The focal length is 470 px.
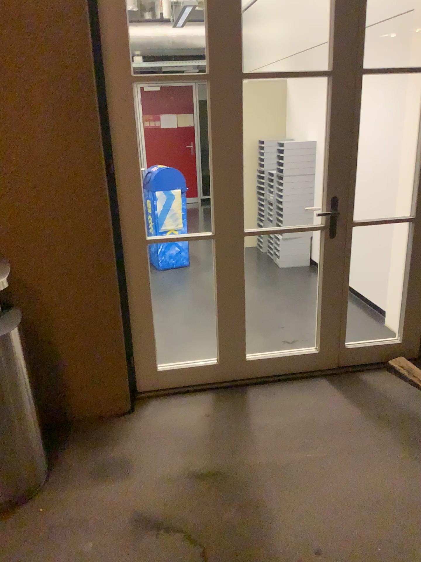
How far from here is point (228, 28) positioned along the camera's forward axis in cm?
218

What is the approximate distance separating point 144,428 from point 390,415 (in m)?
1.28

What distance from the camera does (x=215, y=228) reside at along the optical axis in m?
2.49

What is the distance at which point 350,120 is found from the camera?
2.44m

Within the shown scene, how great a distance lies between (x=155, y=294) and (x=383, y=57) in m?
2.56

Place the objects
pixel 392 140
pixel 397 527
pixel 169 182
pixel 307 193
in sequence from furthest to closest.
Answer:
pixel 169 182, pixel 307 193, pixel 392 140, pixel 397 527

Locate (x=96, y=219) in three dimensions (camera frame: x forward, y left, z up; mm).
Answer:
(2248, 544, 266)

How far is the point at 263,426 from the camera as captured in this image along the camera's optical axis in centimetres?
241

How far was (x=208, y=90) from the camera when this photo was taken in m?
2.29

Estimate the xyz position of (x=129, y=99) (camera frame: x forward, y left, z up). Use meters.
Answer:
(2.26, 0.39, 0.85)

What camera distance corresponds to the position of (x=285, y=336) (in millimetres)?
3037

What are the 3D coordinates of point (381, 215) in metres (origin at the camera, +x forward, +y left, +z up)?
(3.51, -1.29, 0.45)

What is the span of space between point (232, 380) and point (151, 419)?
1.80ft

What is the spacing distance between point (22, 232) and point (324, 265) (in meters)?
1.62

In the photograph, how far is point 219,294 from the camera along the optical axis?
2.61 m

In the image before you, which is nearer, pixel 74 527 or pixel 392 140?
pixel 74 527

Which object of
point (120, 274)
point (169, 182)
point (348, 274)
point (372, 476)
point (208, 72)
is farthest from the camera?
point (169, 182)

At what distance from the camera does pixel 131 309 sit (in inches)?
104

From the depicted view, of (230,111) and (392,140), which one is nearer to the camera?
(230,111)

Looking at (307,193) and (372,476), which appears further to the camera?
(307,193)

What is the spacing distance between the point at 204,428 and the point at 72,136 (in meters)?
1.56

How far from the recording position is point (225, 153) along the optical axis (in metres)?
2.37

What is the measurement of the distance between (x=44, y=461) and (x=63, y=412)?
1.28 ft
